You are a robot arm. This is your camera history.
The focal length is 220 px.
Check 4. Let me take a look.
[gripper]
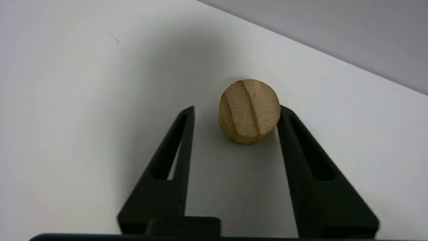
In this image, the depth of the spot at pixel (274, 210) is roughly 13.9 centimeters.
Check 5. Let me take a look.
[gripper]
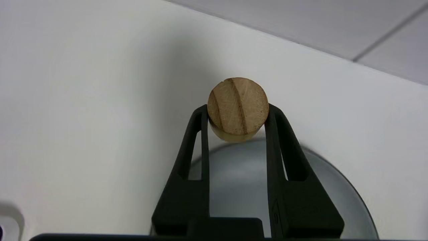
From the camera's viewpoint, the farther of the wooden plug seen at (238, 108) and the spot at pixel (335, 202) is the spot at pixel (335, 202).
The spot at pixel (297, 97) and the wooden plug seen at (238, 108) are 18.3 centimeters apart.
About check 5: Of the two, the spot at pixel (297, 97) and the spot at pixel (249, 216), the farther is the spot at pixel (297, 97).
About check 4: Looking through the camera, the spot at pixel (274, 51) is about 17.6 centimeters away.
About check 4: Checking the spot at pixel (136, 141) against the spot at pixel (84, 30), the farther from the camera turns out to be the spot at pixel (84, 30).
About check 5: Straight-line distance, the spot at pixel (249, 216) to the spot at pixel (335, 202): 9.5 centimeters.
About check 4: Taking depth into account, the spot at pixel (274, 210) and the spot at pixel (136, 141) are 10.3 centimeters apart.
